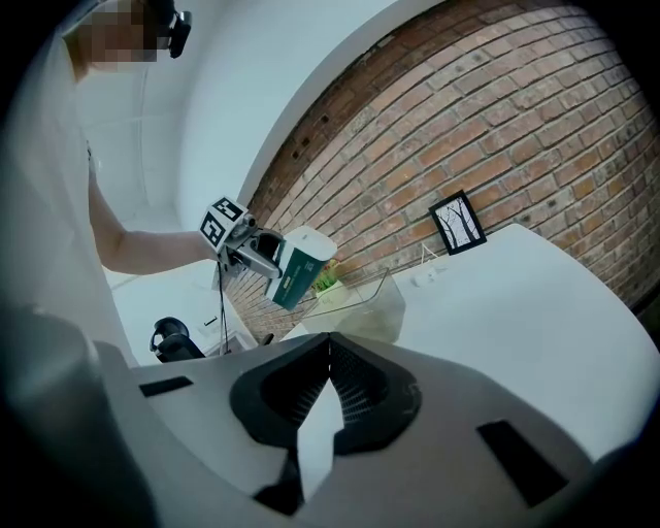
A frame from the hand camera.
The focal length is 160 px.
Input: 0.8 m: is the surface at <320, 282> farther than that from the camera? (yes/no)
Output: No.
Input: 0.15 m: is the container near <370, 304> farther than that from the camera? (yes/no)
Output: Yes.
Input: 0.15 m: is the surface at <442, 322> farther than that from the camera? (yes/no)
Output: Yes.
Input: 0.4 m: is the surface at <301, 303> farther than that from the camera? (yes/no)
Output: Yes.
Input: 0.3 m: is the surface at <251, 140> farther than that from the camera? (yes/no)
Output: Yes.
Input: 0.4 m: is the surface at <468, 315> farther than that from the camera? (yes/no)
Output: No.
